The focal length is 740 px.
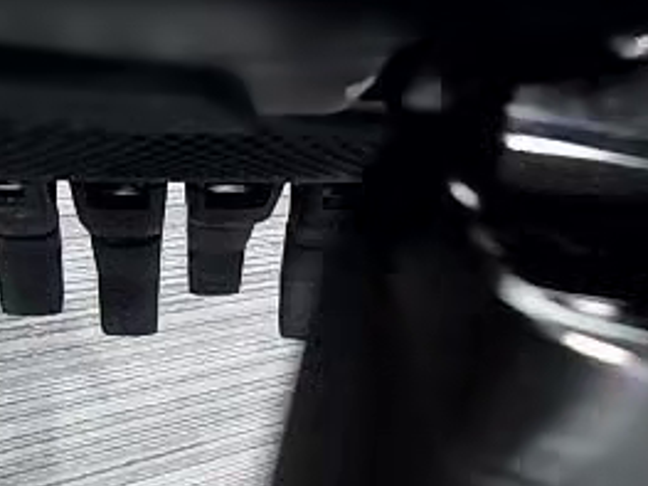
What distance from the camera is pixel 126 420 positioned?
1.952 ft

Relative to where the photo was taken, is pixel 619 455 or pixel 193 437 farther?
pixel 193 437

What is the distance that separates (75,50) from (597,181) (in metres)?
0.047

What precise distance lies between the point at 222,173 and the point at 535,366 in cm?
3.8

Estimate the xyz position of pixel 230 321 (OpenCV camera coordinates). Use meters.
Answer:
(-0.083, 0.071, 0.652)

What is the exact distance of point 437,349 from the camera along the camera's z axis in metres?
0.070

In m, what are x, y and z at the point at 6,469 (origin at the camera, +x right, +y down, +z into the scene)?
(-0.241, 0.173, 0.541)

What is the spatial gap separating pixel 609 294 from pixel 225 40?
0.039 m

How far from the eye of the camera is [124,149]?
7.5cm

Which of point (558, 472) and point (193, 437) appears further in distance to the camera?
point (193, 437)

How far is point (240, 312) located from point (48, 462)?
0.664 feet

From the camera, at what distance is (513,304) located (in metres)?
0.065

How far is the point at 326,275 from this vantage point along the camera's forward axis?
85 mm

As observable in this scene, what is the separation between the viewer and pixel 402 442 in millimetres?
74

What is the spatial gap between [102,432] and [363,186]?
0.560m

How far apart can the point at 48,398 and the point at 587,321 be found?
0.565m

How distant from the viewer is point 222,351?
645 millimetres

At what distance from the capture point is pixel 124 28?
0.060m

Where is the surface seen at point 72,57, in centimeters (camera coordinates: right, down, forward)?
(-2.1, -1.6, 6.2)

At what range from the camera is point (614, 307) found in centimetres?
6.5
